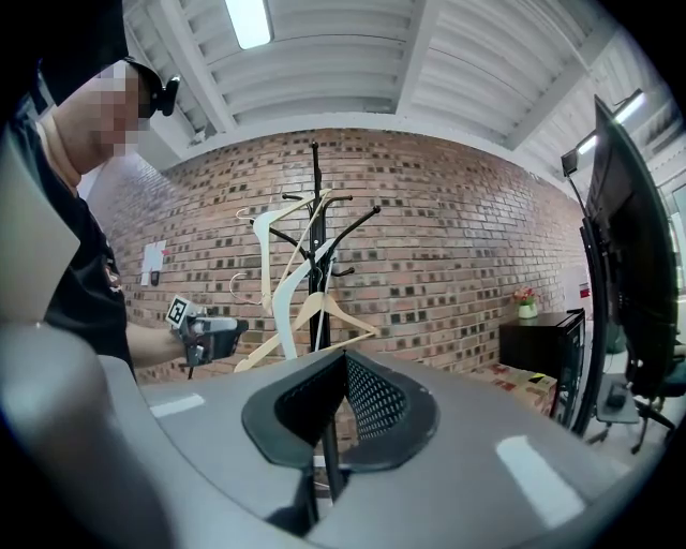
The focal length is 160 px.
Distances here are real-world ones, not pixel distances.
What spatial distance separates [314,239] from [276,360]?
581 mm

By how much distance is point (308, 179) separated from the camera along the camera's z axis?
32.97 inches

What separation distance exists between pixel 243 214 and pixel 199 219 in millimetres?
341

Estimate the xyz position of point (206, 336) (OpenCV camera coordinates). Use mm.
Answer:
(-301, 140, 272)

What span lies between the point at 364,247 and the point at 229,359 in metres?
0.876

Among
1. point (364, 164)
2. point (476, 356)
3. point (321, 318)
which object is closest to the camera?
point (321, 318)

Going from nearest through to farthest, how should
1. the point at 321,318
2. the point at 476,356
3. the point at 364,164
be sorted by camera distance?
the point at 321,318 → the point at 476,356 → the point at 364,164

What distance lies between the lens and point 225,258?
0.738 metres

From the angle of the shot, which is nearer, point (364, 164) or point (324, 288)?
point (324, 288)

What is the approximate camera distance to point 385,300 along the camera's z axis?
2.363 ft

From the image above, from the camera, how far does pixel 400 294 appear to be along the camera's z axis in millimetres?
726

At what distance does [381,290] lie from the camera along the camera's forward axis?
0.729 metres

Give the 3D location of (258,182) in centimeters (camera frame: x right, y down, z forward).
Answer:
(-51.9, -53.3, 83.0)

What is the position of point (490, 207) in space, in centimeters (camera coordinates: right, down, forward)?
(99.8, -44.3, 84.9)

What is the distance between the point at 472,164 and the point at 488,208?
0.409 m

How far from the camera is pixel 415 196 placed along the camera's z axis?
2.728 feet

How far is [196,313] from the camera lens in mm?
279

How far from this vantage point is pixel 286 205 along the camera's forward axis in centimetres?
80.3

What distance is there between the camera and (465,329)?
697mm

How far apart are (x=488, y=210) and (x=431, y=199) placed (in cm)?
46.3

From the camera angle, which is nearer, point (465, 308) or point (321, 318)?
point (321, 318)

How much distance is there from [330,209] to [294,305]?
0.507 metres

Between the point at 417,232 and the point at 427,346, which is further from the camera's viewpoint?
the point at 417,232
